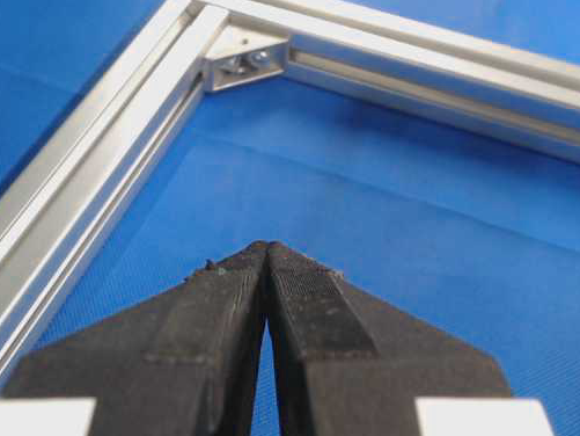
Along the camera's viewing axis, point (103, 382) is 7.2 centimeters out.
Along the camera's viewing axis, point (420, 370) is 7.6 centimeters out.
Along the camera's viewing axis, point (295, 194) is 30.1 centimeters out.
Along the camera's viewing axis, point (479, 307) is 27.1 centimeters out.
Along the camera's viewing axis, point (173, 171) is 30.5 centimeters out.
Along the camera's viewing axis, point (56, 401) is 6.9 centimeters out.
